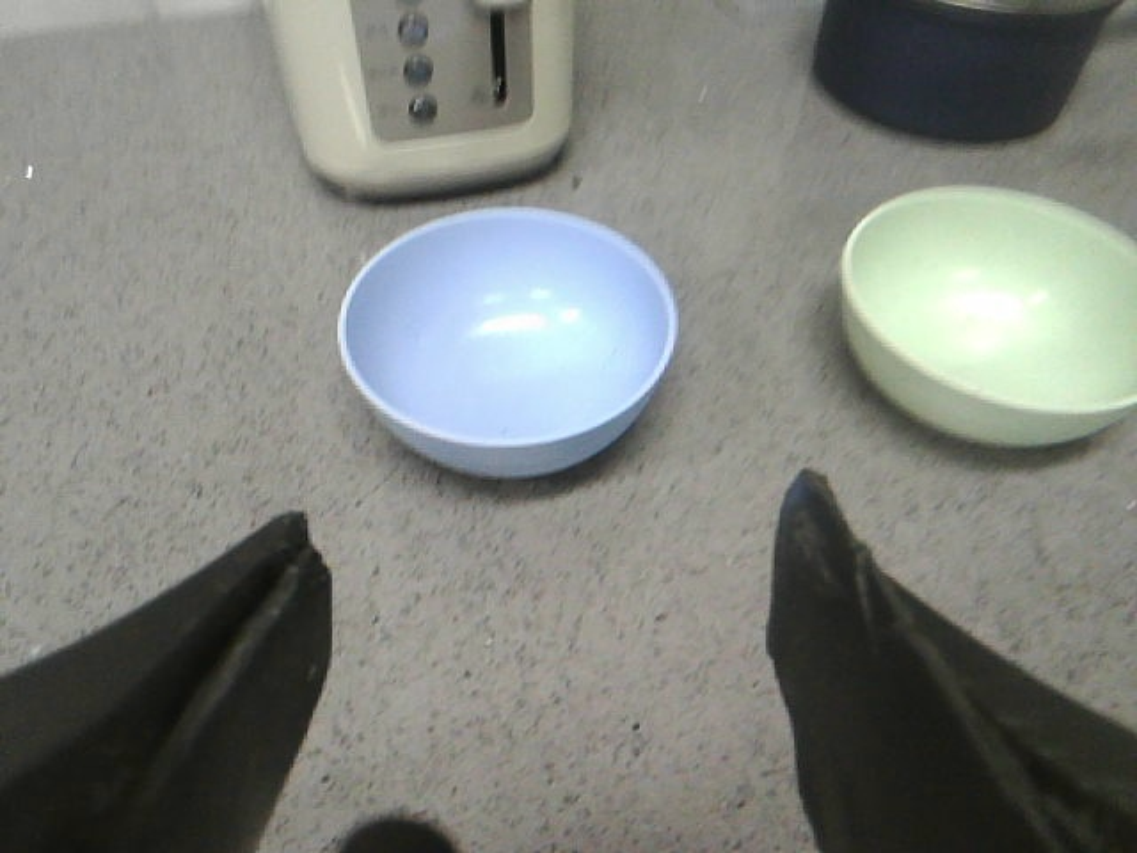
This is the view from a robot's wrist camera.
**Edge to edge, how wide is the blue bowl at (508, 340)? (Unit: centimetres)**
~12.7 cm

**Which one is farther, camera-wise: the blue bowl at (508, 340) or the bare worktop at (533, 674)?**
the blue bowl

